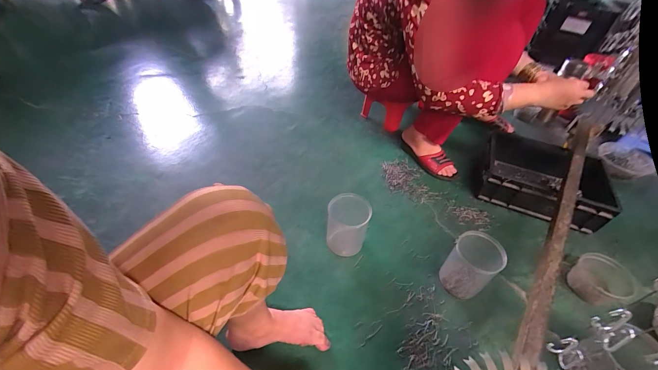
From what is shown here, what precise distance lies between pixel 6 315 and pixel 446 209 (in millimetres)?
912

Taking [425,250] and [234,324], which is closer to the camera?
[234,324]

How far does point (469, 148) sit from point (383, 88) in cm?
40.0

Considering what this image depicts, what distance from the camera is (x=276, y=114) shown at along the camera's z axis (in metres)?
1.205

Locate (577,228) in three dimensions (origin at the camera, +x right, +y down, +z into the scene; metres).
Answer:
(0.721, 0.127, 0.876)

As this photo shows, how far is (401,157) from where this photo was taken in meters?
1.061

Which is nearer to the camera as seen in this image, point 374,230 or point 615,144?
point 374,230

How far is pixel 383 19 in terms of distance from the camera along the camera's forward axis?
85.8 cm

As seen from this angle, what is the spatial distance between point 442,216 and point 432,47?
58.3cm

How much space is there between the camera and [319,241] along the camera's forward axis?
0.811 meters

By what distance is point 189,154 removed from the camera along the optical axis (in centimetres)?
103.3

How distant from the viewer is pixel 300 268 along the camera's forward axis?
29.55 inches

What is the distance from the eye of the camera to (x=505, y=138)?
103.8 centimetres

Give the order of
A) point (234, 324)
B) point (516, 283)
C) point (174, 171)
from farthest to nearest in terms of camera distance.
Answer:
point (174, 171), point (516, 283), point (234, 324)

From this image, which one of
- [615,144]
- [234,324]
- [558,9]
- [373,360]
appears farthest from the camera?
[558,9]

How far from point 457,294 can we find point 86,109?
1.420 m

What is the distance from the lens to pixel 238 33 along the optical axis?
1851 mm

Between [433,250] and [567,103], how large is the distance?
482 millimetres

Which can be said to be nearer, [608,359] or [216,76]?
[608,359]

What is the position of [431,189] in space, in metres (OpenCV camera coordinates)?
(0.326, 0.014, 0.964)

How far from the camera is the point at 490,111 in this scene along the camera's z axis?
754 mm

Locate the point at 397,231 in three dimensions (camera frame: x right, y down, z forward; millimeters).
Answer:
(192, 132, 852)

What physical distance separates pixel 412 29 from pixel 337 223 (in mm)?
509
